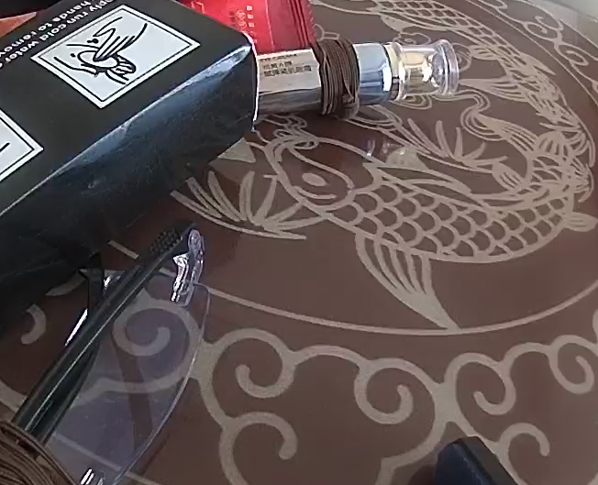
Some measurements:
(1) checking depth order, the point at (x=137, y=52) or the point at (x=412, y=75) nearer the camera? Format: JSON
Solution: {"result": "point at (x=137, y=52)"}
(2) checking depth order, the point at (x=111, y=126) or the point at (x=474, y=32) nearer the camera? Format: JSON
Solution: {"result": "point at (x=111, y=126)"}
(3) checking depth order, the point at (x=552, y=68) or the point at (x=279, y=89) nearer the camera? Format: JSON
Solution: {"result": "point at (x=279, y=89)"}
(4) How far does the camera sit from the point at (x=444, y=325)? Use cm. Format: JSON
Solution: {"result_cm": 14.0}
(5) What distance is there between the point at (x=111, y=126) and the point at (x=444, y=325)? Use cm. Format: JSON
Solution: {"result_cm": 9.3}
